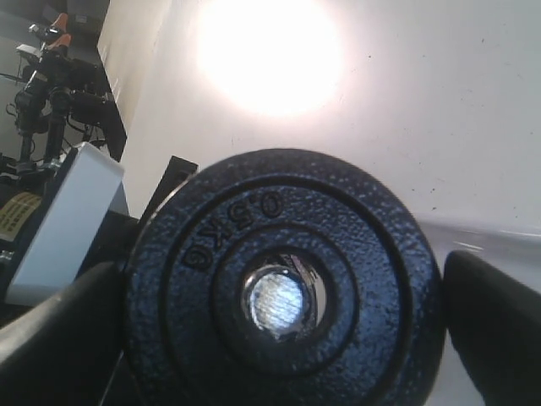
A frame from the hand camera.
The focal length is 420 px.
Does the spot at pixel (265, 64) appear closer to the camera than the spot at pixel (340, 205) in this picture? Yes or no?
no

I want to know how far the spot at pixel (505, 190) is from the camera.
around 20.3 centimeters

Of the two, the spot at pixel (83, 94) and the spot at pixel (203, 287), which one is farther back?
the spot at pixel (83, 94)

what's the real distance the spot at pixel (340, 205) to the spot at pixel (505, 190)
around 13.8 centimeters

